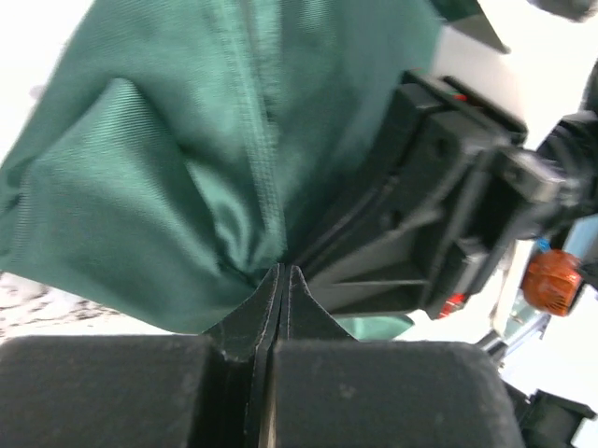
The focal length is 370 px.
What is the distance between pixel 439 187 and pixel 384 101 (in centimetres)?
8.7

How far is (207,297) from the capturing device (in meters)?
0.159

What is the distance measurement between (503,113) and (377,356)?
0.134m

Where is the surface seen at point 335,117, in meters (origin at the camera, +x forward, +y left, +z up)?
(0.183, -0.017, 0.056)

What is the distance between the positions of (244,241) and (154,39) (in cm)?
8.6

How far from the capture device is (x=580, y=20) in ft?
0.369

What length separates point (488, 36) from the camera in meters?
0.134

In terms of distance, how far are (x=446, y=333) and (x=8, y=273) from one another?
1.243ft

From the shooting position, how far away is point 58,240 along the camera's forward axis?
4.49 inches

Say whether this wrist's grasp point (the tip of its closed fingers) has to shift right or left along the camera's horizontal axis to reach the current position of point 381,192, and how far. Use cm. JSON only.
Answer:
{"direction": "right", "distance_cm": 4.0}

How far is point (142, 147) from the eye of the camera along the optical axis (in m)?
0.120

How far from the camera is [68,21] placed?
0.105 meters

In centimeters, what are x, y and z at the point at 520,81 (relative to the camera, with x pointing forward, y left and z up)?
(13.1, -7.9, 5.3)

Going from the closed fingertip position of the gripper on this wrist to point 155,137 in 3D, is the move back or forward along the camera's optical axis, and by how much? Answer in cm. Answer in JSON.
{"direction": "back", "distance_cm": 2.6}

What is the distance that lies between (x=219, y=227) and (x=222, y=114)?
4.8 centimetres

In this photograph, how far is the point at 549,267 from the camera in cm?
43.5

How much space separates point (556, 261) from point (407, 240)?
373 millimetres

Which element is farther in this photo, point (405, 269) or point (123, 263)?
point (405, 269)

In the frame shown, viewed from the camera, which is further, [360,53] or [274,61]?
[360,53]

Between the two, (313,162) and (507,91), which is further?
(313,162)

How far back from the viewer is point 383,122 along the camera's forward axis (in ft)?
0.514

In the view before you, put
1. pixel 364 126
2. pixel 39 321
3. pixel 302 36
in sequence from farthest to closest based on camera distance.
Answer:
pixel 364 126
pixel 302 36
pixel 39 321

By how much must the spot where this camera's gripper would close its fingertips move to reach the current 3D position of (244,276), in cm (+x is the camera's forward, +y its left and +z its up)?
(2.5, 2.1, -0.4)

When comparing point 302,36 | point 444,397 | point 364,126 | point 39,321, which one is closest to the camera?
point 444,397

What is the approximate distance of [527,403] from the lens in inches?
17.46

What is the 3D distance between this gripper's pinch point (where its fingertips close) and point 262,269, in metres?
0.031

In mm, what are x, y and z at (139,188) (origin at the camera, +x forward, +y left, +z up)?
(122, 54, 14)
